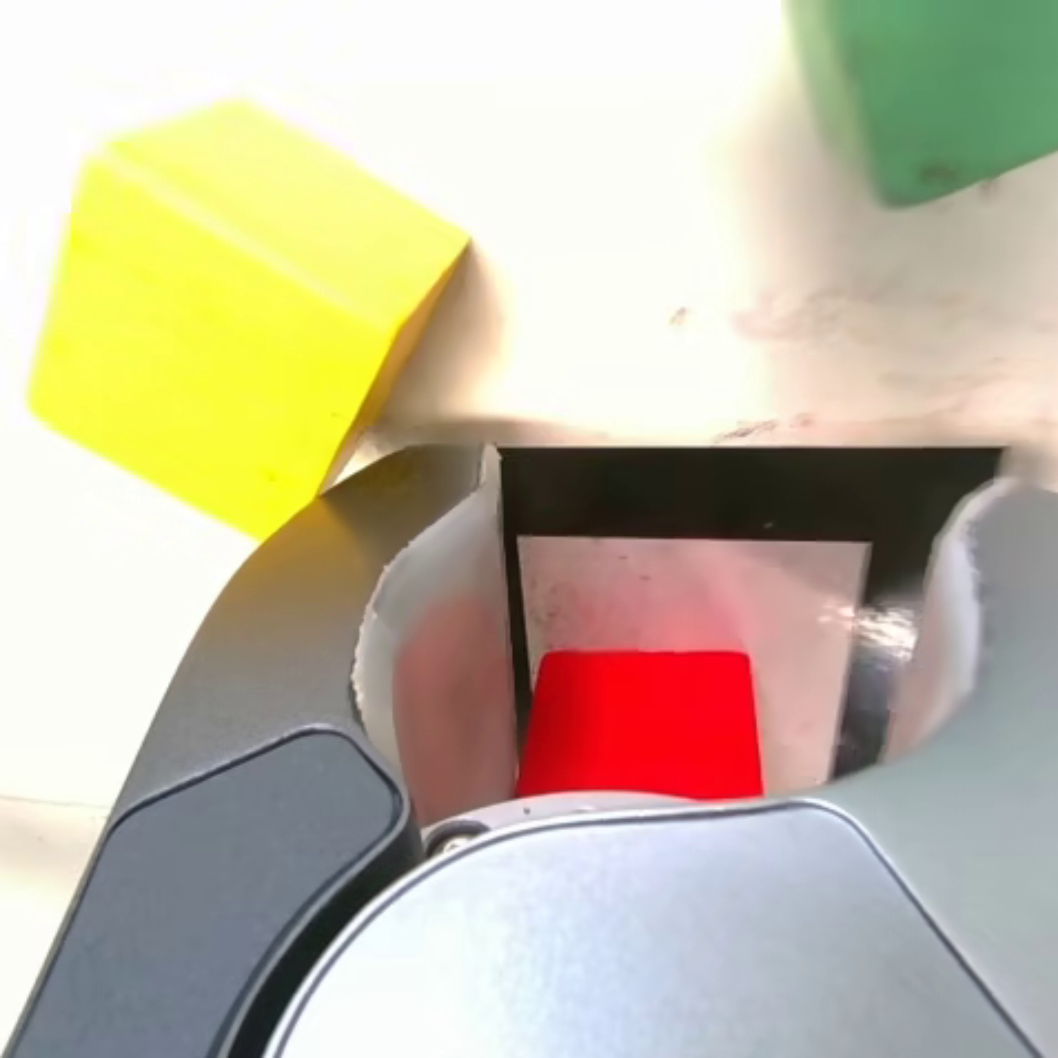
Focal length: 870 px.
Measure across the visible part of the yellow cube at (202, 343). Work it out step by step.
Physical size: about 5.4 cm
Opposite edges: (133, 471), (312, 142)
Size in the image = sqrt((312 - 133)^2 + (471 - 142)^2) = 375 px
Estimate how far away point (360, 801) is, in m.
0.068
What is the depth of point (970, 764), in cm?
6.2
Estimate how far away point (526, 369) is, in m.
0.143
